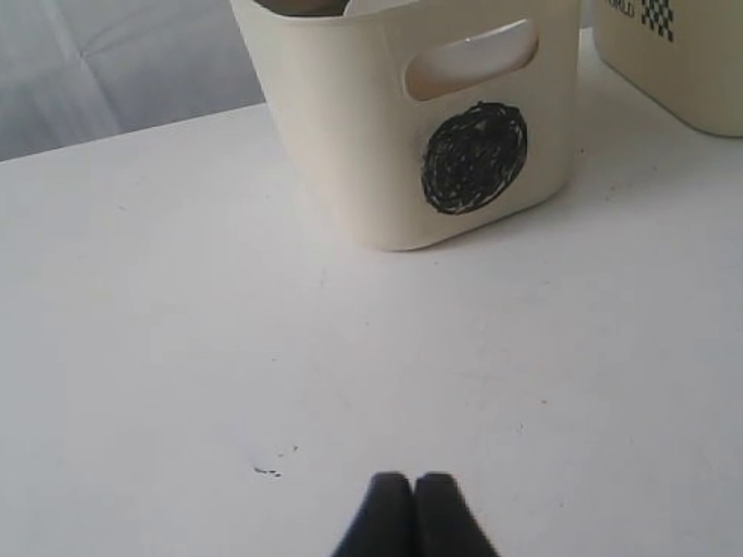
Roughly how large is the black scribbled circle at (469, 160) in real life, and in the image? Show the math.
Real span ≈ 6.8 cm
Edges: (423, 185), (526, 131)
Span in the image = sqrt((526 - 423)^2 + (185 - 131)^2) = 116 px
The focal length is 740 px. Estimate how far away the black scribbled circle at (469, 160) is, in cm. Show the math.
Distance = focal length * real span / span in the image = 740 * 6.8 / 116 = 43.4 cm
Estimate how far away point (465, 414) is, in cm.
35.1
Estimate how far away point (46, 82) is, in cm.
72.1
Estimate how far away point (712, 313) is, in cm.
37.9
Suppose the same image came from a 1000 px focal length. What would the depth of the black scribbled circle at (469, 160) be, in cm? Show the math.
Distance = focal length * real span / span in the image = 1000 * 6.8 / 116 = 58.6 cm
